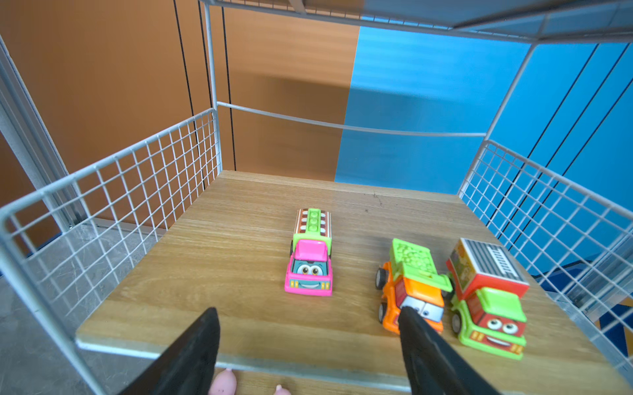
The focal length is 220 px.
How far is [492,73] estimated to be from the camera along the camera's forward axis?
0.331m

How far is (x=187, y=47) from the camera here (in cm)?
35.7

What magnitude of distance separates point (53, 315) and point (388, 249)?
0.203 metres

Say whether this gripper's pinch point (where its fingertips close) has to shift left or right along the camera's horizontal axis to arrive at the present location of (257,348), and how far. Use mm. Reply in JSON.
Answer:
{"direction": "left", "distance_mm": 25}

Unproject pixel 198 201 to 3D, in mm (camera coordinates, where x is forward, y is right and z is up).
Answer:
(221, -109, -10)

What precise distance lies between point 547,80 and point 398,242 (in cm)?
38.7

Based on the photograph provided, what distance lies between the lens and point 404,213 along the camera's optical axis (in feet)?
0.755

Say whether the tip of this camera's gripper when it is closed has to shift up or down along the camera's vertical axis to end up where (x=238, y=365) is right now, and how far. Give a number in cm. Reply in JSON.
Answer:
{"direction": "down", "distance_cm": 3.4}

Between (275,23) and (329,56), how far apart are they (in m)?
0.090

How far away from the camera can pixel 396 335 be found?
0.126 m

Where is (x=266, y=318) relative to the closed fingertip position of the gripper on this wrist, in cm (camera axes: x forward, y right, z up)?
(3.5, -2.4, -1.9)

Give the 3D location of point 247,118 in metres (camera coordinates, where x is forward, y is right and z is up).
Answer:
(0.405, -0.111, 0.124)

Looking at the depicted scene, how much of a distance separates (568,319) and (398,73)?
0.320 meters

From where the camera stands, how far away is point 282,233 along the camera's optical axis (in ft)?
0.624

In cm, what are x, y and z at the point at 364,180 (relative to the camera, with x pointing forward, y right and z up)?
(44.0, 11.0, 1.9)

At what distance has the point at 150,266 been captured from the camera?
0.153 meters

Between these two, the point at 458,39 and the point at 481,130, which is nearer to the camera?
the point at 458,39

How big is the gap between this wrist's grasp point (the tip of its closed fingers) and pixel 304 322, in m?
0.040

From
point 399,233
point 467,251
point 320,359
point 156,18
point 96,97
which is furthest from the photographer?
point 96,97

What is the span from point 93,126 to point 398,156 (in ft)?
1.966

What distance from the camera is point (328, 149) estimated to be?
418 millimetres

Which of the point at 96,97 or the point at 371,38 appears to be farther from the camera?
the point at 96,97

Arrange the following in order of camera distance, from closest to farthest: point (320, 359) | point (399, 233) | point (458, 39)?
point (320, 359), point (399, 233), point (458, 39)

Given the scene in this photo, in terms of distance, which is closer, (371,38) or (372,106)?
(371,38)

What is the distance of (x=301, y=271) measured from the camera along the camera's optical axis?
13.5 cm

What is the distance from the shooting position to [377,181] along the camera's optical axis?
1.442 feet

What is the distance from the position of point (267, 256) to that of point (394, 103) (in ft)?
1.045
